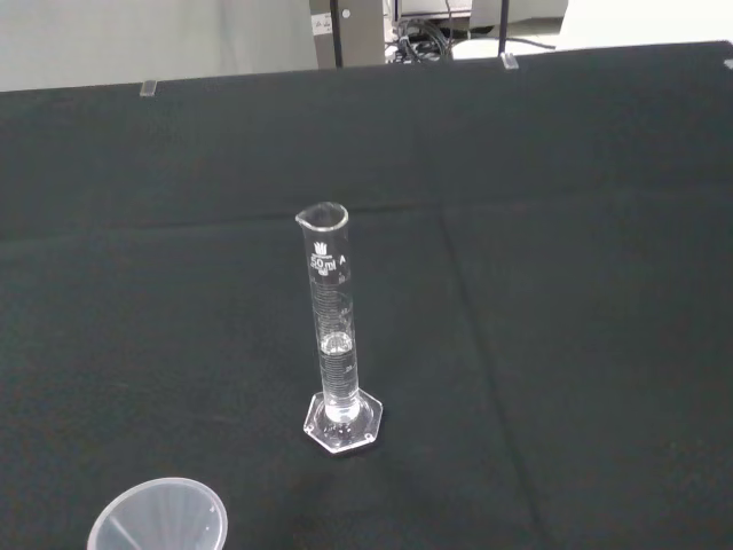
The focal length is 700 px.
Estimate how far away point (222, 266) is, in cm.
67.7
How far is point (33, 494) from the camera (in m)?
0.500
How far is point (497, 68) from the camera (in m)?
0.978
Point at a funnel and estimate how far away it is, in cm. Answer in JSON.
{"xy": [172, 512], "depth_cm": 35.2}
